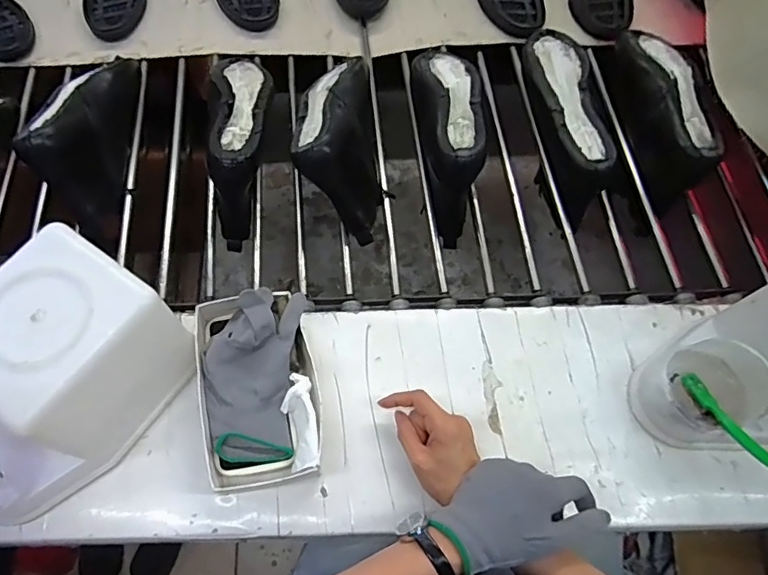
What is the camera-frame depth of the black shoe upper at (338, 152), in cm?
68.0
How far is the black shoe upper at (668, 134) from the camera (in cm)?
70.0
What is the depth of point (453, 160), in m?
0.651
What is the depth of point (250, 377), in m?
0.487
